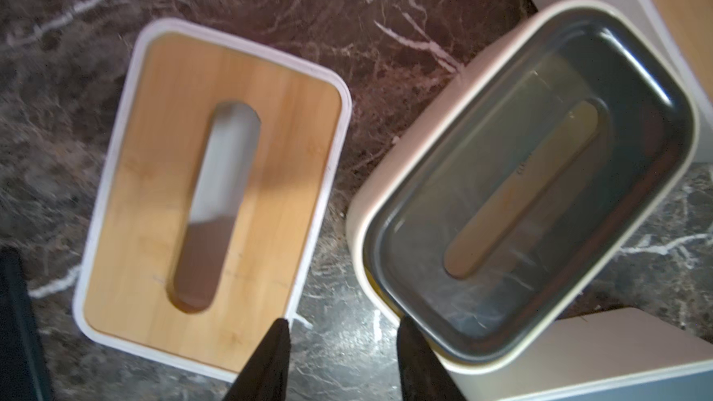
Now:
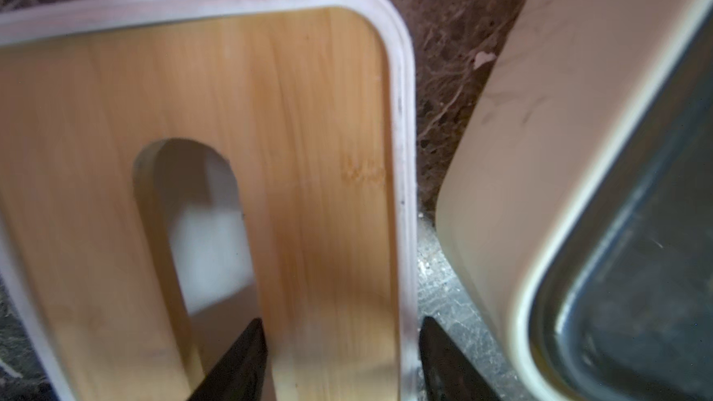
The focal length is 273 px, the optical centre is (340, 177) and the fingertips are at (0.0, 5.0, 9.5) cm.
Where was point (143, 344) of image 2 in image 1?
[165, 199]
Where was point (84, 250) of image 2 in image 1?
[165, 134]
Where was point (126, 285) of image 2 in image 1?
[176, 161]
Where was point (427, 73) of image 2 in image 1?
[368, 135]
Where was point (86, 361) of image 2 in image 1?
[125, 196]
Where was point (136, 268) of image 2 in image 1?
[187, 154]
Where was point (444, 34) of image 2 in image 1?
[381, 120]
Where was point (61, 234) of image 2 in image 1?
[158, 121]
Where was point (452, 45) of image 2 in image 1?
[384, 127]
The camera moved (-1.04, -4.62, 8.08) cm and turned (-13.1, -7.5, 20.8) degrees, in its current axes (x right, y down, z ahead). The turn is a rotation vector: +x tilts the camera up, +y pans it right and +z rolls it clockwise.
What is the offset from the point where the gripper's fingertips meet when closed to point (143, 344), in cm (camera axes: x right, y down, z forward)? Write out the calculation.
Match in image 1: (165, 199)
Lens distortion: small
Without the rotation = (165, 199) rotated by (13.1, 7.5, -20.8) degrees = (220, 188)
Shift in y = 188 - 344 = -156 px
Pixels from centre = 188 - 177 = 11 px
Depth = (focal length * move down - pixels from centre * move ahead) / shift = (273 * (-4.62) - 11 * 8.08) / (-156) = (-1261.26 - 88.88) / (-156) = -1350.14 / (-156) = 8.7 cm
Right of the camera ≈ -6.3 cm
Down from the camera ≈ 5.0 cm
From the fingertips = (right, down, depth) - fingertips = (-6.3, 5.0, 8.7) - (0.0, 5.0, 9.5) = (-6.3, 0.0, -0.8) cm
If I closed now, would that point be between the fingertips? no
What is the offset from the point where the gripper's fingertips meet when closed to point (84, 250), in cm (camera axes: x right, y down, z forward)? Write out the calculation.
Match in image 1: (165, 134)
Lens distortion: small
Without the rotation = (165, 134) rotated by (13.1, 7.5, -20.8) degrees = (192, 132)
Shift in y = 132 - 250 = -118 px
Pixels from centre = 132 - 177 = -45 px
Depth = (focal length * move down - pixels from centre * move ahead) / shift = (273 * (-4.62) - (-45) * 8.08) / (-118) = (-1261.26 - (-363.6)) / (-118) = -897.66 / (-118) = 7.6 cm
Right of the camera = (x - centre x) * depth / focal length = (84 - 340) * 7.6 / 273 = -7.1 cm
Down from the camera = (y - centre y) * depth / focal length = (250 - 177) * 7.6 / 273 = 2.0 cm
From the fingertips = (right, down, depth) - fingertips = (-7.1, 2.0, 7.6) - (0.0, 5.0, 9.5) = (-7.1, -3.0, -1.9) cm
If I closed now, would that point be between the fingertips? no
